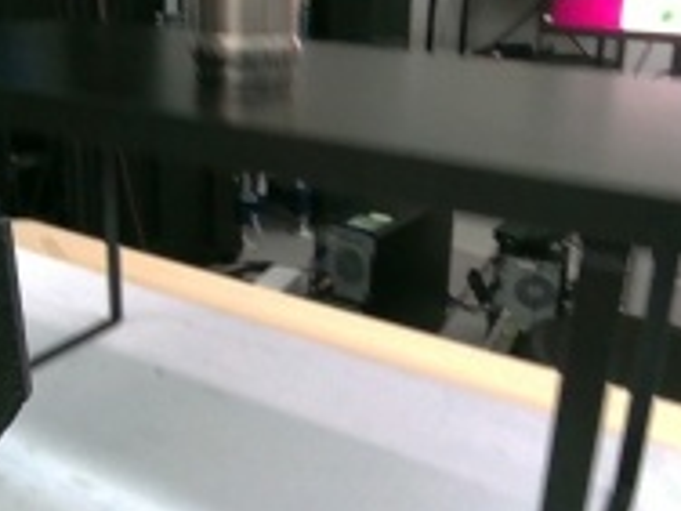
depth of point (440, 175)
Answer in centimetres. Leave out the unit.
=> 20.1
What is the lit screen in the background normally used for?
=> Displaying images or video
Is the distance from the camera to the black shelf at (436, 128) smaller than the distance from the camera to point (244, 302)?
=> Yes.
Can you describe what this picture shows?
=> A blurry view of a black surface on thin black legs with a shiny metallic cylinder on top, a pale surface with a wood-coloured edge below, and computer-like boxes and a lit screen in the background.
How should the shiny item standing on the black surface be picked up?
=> Grip its sides gently and lift upright
